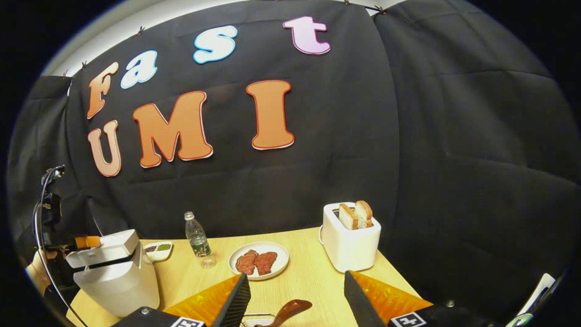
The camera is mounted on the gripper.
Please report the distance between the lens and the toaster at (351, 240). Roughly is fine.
roughly 42 cm

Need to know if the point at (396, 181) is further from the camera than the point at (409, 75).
yes

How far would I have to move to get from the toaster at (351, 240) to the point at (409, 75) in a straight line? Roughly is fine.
roughly 80 cm

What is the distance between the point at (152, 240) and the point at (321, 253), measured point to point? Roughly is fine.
roughly 81 cm

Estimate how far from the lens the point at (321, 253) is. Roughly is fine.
roughly 56 cm

